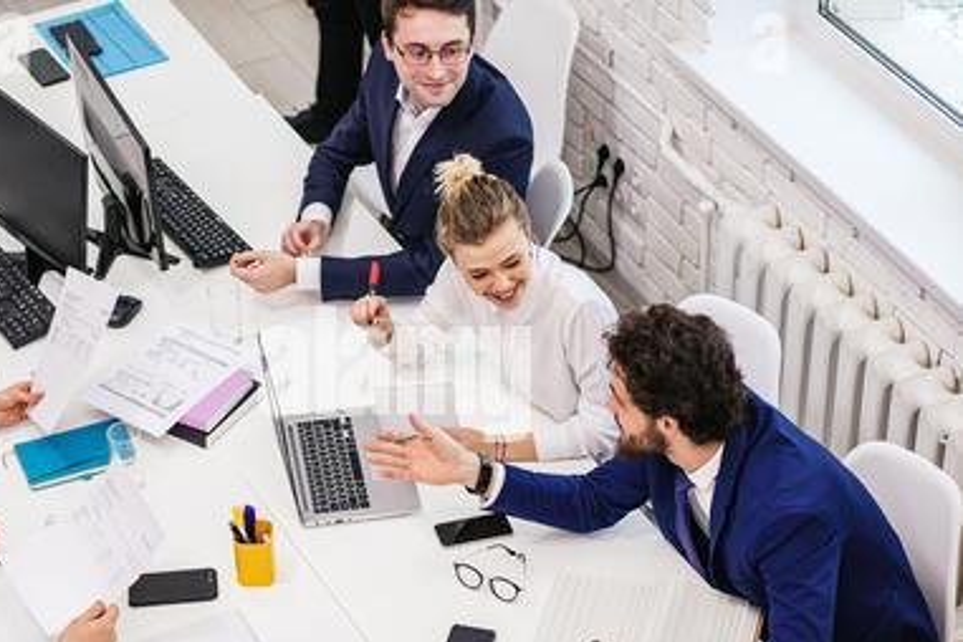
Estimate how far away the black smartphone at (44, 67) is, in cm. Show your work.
Edge pixels: (28, 51), (58, 83)
Physical size across the view: about 11.5 cm
Size in the image = sqrt((58 - 28)^2 + (83 - 51)^2) = 44 px
Focal length: about 1660 px
Distance from the camera = focal length * physical size / size in the image = 1660 * 11.5 / 44 = 433.9 cm
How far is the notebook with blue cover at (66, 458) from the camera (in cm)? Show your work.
Edge pixels: (13, 450), (119, 422)
Physical size across the view: about 20.9 cm
Size in the image = sqrt((119 - 13)^2 + (450 - 422)^2) = 110 px
Distance from the camera = focal length * physical size / size in the image = 1660 * 20.9 / 110 = 315.4 cm
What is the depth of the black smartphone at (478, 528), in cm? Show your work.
Edge pixels: (436, 536), (509, 522)
Physical size across the view: about 13.3 cm
Size in the image = sqrt((509 - 436)^2 + (536 - 522)^2) = 74 px
Distance from the camera = focal length * physical size / size in the image = 1660 * 13.3 / 74 = 298.4 cm
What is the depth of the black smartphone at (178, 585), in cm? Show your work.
Edge pixels: (127, 591), (218, 584)
Physical size across the view: about 16.1 cm
Size in the image = sqrt((218 - 127)^2 + (591 - 584)^2) = 91 px
Distance from the camera = focal length * physical size / size in the image = 1660 * 16.1 / 91 = 293.7 cm
